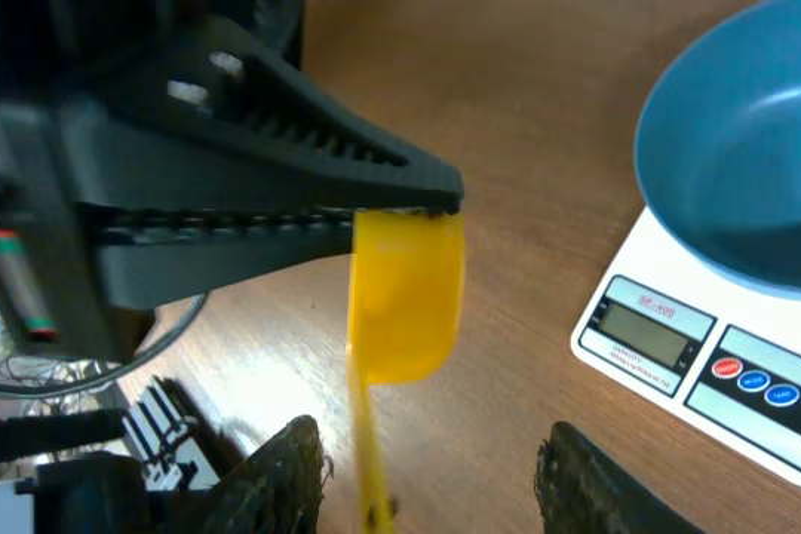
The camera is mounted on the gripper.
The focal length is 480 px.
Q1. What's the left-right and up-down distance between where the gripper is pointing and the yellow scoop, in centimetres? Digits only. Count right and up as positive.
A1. [-0.7, +1.8]

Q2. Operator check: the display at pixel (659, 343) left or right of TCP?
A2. right

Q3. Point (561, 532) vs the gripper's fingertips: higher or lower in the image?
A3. Lower.

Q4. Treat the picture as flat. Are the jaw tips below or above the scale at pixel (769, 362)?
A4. Below.

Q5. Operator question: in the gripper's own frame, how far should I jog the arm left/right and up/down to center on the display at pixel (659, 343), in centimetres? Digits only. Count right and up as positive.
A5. [+14.0, -9.9]

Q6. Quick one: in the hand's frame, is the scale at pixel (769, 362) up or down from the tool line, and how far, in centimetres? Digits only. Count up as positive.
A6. -9.1

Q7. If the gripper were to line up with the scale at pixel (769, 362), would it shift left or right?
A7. right

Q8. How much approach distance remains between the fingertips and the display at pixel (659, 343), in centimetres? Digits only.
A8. 18.5

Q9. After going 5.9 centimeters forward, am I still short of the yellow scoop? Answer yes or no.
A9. No.

